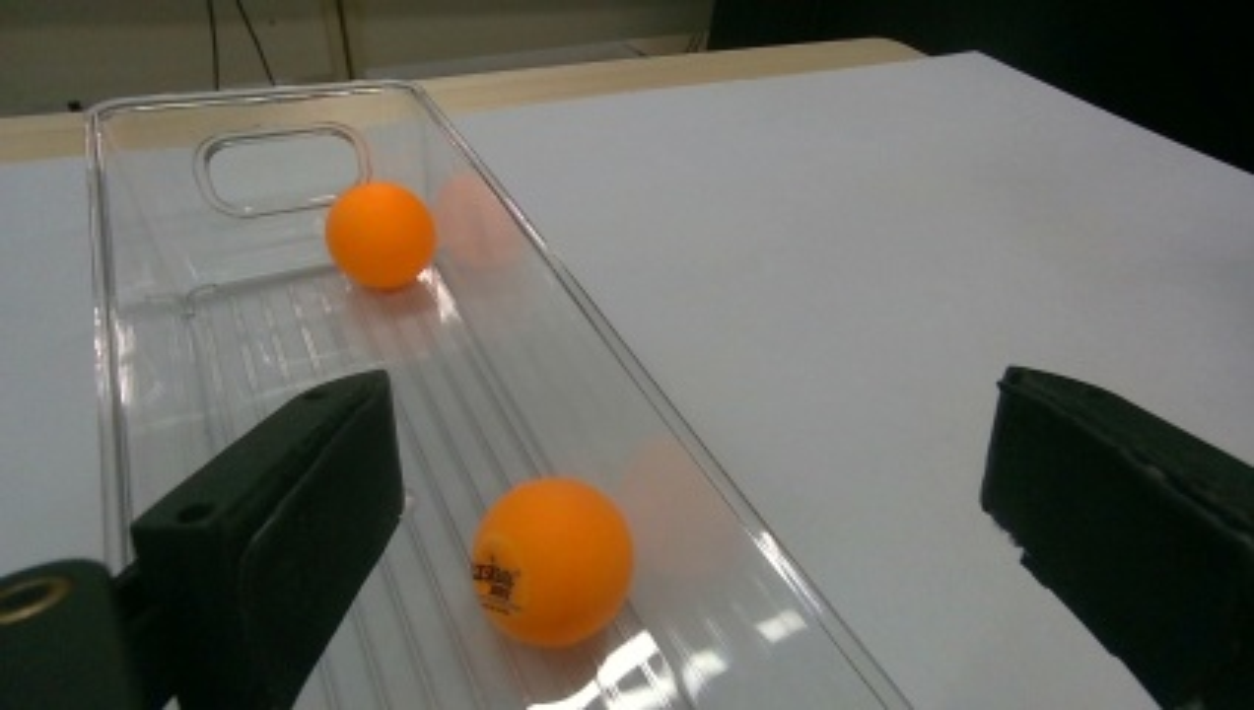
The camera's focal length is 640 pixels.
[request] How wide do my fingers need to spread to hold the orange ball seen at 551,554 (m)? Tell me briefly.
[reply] Looks like 0.037 m.
